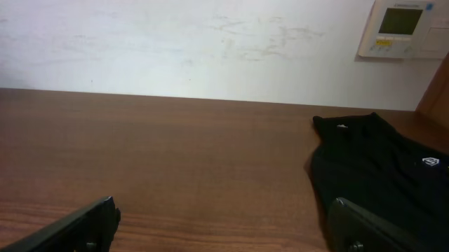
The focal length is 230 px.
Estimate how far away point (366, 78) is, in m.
0.595
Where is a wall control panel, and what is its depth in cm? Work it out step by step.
Pixel: (402, 26)
Opposite edges: (365, 28), (428, 29)
Span in pixels = √((428 - 365)² + (29 - 28)²) = 63 px
Physical span ≈ 14.3 cm
Distance = focal length × physical span / span in pixels = 230 × 14.3 / 63 = 52.2 cm
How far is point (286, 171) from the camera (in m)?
0.384
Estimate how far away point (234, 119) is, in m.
0.537
